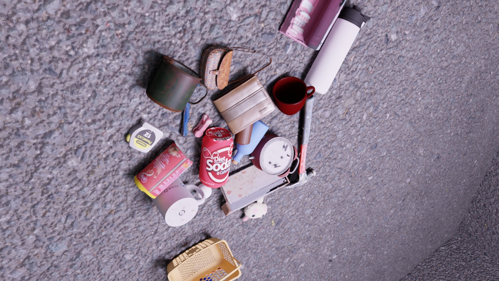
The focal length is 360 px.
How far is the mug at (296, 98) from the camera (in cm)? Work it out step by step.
Endpoints: (302, 80), (278, 109)
Physical span ≈ 9.7 cm
Span in the image = √((302 - 278)² + (109 - 80)²) = 38 px
Depth = focal length · physical span / span in the image = 360 · 9.7 / 38 = 91.9 cm
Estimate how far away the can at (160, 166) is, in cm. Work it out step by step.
Endpoints: (141, 190), (183, 153)
Physical span ≈ 12.8 cm
Span in the image = √((183 - 141)² + (190 - 153)²) = 56 px
Depth = focal length · physical span / span in the image = 360 · 12.8 / 56 = 82.3 cm
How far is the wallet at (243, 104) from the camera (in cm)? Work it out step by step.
Endpoints: (222, 117), (266, 90)
Physical span ≈ 12.0 cm
Span in the image = √((266 - 222)² + (117 - 90)²) = 52 px
Depth = focal length · physical span / span in the image = 360 · 12.0 / 52 = 83.1 cm
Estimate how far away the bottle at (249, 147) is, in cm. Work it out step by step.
Endpoints: (264, 123), (232, 162)
Physical span ≈ 13.1 cm
Span in the image = √((264 - 232)² + (162 - 123)²) = 50 px
Depth = focal length · physical span / span in the image = 360 · 13.1 / 50 = 94.3 cm
